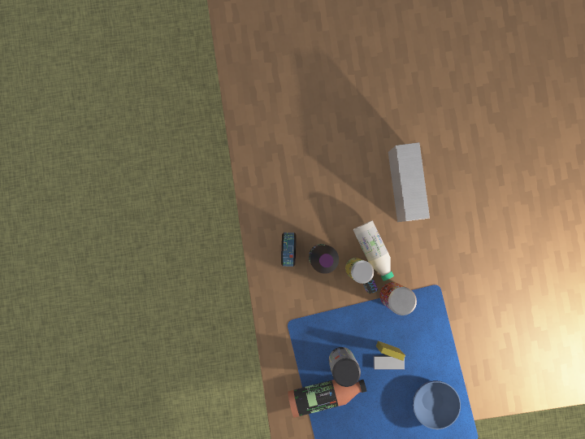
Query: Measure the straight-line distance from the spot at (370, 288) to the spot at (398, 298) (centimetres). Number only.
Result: 8.4
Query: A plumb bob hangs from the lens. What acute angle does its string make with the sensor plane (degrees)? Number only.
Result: 88
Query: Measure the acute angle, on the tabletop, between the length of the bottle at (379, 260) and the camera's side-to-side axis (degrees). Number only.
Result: 64
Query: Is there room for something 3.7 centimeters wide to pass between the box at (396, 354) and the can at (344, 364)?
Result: yep
